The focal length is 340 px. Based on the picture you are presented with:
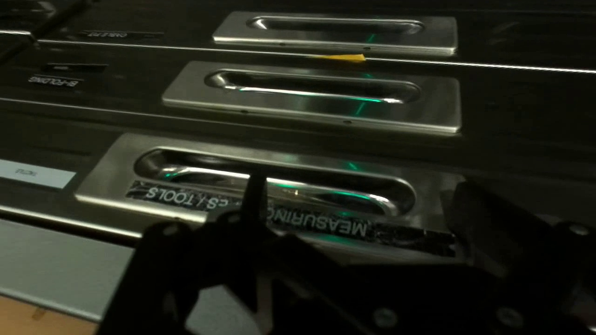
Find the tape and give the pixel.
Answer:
[321,226]

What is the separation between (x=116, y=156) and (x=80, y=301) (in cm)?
9.9

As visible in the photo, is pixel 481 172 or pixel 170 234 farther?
pixel 481 172

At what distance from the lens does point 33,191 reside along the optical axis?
8.12 inches

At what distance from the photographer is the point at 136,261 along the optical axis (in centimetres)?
9.1

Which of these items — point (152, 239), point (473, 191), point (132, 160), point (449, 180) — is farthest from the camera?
point (132, 160)

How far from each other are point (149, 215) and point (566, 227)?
18.5 centimetres

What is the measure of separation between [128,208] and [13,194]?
81mm

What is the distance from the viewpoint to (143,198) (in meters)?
0.192

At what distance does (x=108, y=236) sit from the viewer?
0.589ft

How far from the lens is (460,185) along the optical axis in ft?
0.510

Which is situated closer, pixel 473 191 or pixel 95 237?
pixel 473 191

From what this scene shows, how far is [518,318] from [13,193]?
25.8cm

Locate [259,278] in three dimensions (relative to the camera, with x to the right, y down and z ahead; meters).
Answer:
(-0.012, 0.032, 0.098)

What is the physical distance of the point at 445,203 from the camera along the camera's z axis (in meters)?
0.169

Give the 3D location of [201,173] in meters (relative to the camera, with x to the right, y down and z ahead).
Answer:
(-0.060, 0.003, 0.210)

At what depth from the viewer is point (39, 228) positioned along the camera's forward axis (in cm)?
18.2

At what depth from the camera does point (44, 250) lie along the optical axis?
17.1 cm
